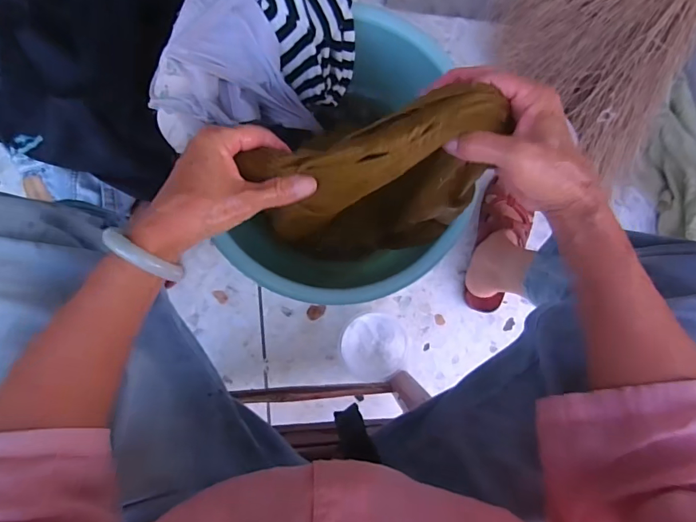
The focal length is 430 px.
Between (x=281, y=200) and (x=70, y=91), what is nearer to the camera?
(x=281, y=200)

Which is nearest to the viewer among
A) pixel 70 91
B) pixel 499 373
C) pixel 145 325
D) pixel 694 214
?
pixel 145 325

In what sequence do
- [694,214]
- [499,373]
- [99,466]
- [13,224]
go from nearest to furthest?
[99,466] < [13,224] < [499,373] < [694,214]

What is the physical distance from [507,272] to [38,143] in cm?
70.2

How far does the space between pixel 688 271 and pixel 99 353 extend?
447mm

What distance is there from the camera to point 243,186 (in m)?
0.326

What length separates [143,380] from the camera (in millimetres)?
364

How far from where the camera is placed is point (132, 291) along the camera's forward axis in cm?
29.4

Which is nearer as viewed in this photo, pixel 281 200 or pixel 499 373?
pixel 281 200

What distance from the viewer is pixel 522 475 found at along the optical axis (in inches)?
14.07

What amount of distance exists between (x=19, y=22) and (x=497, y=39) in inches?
28.44

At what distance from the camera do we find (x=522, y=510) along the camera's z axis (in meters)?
0.347

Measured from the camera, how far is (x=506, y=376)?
41.1cm

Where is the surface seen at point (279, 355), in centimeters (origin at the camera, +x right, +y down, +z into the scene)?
(-12.1, 16.7, 76.3)

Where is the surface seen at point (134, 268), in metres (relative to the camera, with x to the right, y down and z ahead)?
(-0.144, 0.005, 0.292)

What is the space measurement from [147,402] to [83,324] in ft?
0.384

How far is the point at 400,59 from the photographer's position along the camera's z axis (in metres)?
0.584

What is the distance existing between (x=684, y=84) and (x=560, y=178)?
26.34 inches

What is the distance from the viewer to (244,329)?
0.761 metres

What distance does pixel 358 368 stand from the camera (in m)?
0.746

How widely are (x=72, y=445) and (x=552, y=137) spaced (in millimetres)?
375

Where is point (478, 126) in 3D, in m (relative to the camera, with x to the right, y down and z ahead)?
(0.095, -0.098, 0.316)

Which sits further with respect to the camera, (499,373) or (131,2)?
(131,2)
